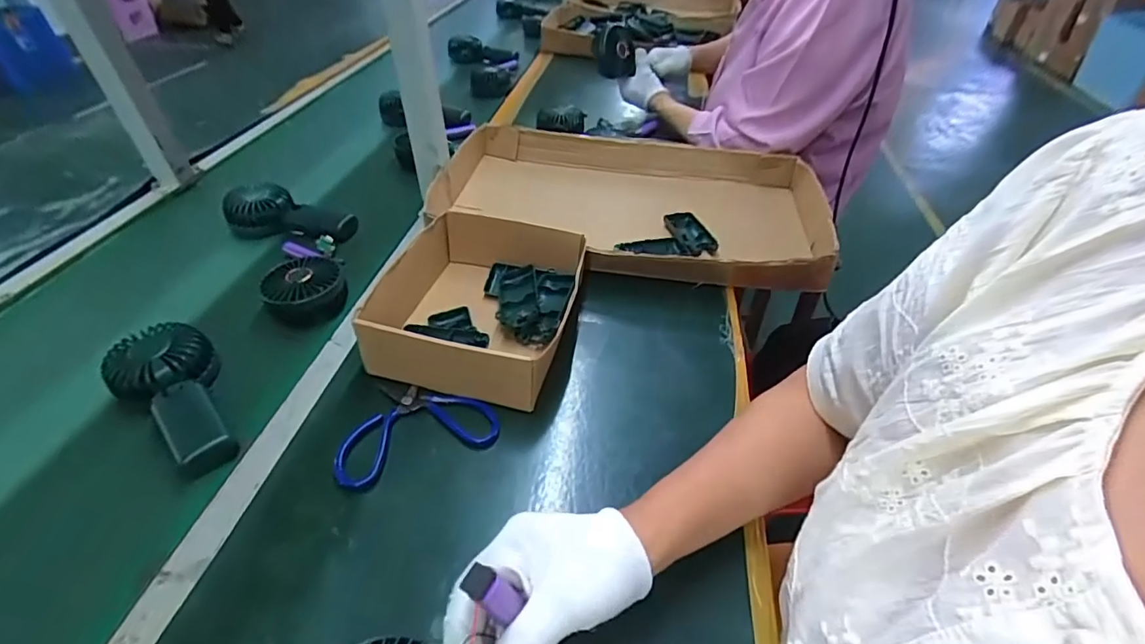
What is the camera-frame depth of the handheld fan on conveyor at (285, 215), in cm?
72.6
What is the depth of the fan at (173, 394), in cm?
48.5
